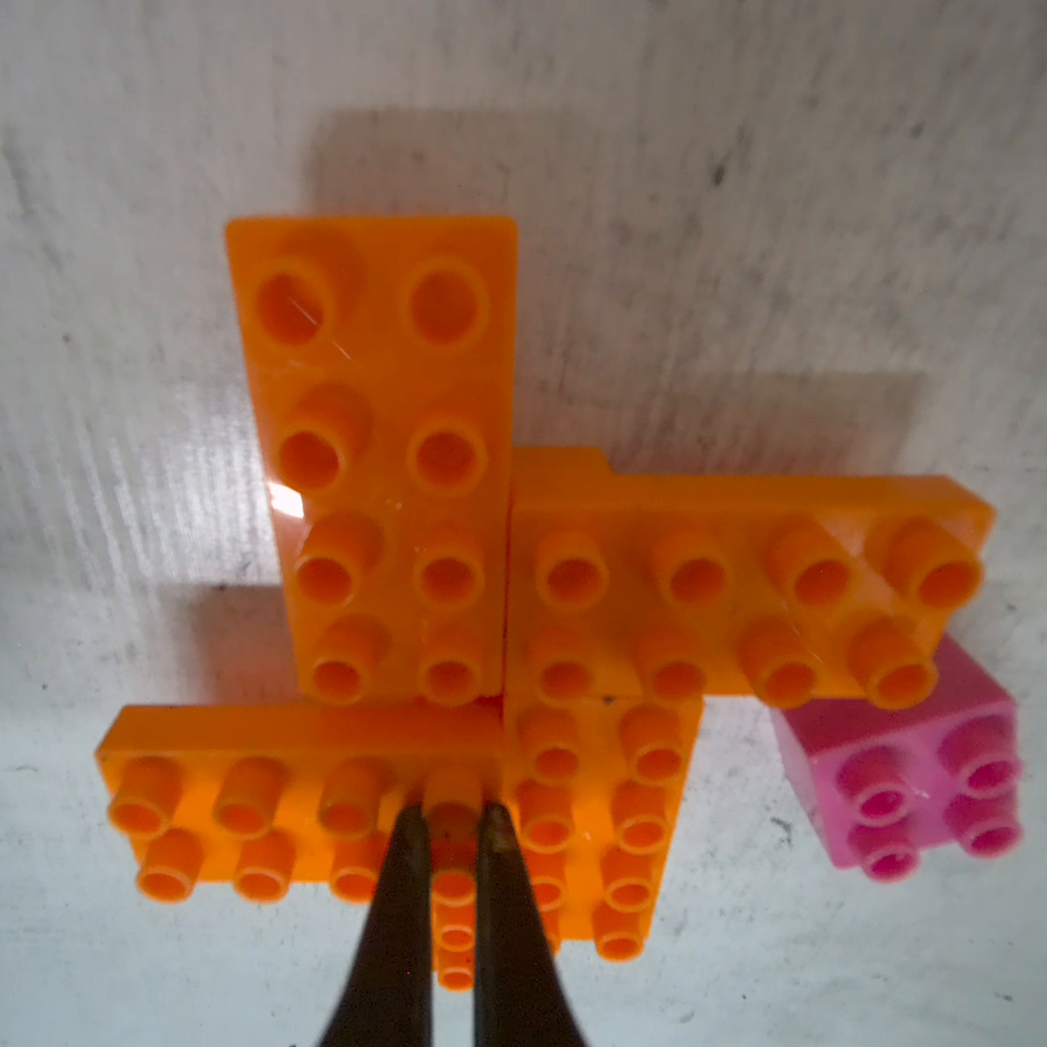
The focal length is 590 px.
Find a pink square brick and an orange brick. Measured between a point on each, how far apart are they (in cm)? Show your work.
Pink square brick: at (902, 783), depth ~ 9.5 cm
Orange brick: at (372, 303), depth ~ 6.9 cm
Offset across the image ~ 10.4 cm
Depth offset = 9.5 - 6.9 = 2.6 cm
Straight-line distance = sqrt(offset across the image**2 + depth offset**2) = sqrt(10.4**2 + 2.6**2) = 10.7 cm
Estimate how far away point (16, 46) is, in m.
0.073
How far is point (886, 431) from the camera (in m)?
0.097
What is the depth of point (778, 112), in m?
0.078
